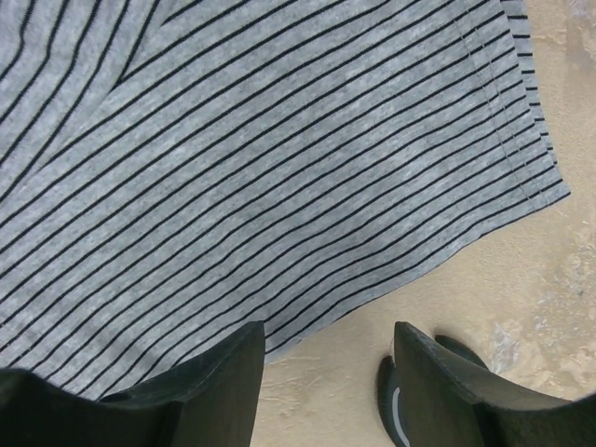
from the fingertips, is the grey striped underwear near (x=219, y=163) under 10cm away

yep

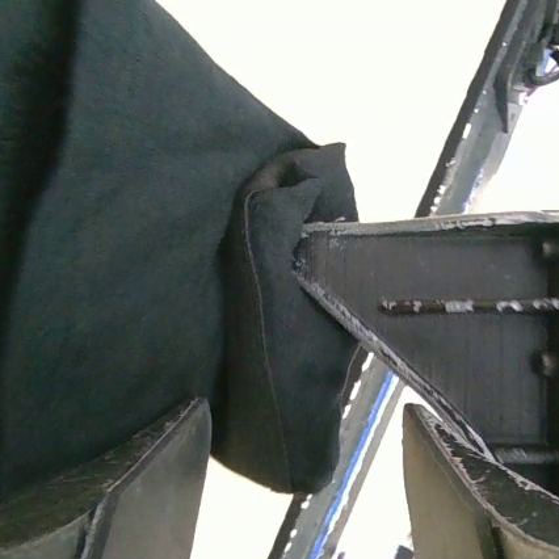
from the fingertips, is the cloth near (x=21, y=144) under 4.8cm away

nope

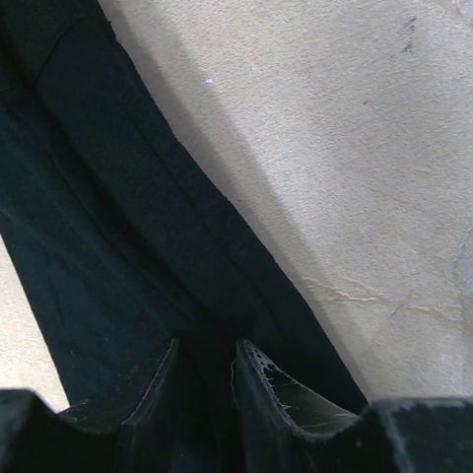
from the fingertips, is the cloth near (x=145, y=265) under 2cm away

nope

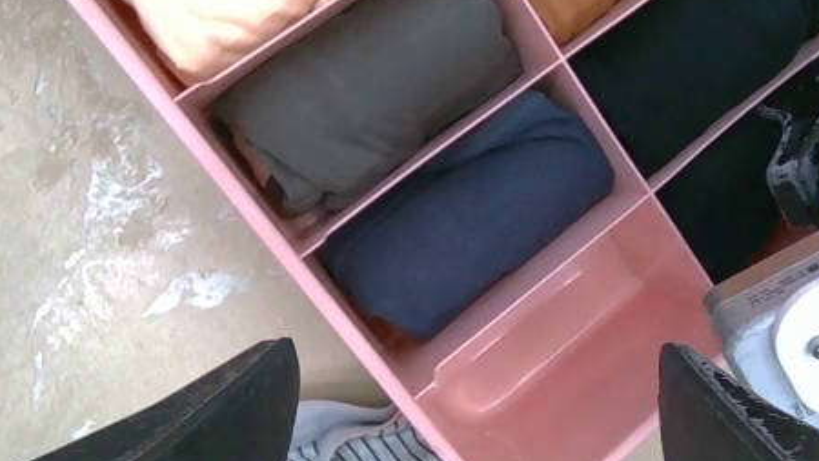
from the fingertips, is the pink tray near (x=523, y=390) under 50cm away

yep

